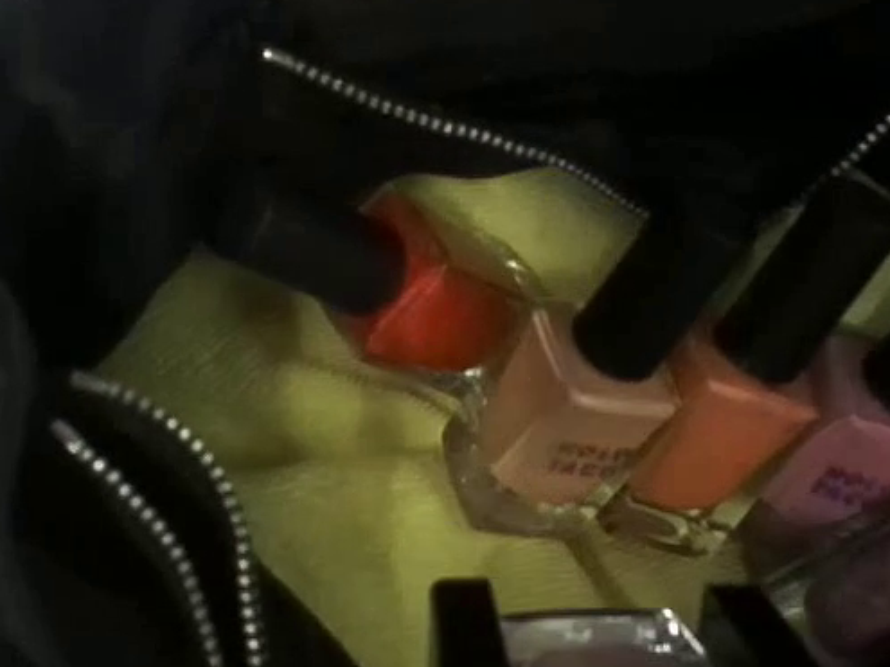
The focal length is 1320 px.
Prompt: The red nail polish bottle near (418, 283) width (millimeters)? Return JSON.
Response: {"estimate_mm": 29}

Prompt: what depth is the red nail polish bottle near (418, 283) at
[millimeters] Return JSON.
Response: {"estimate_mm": 244}

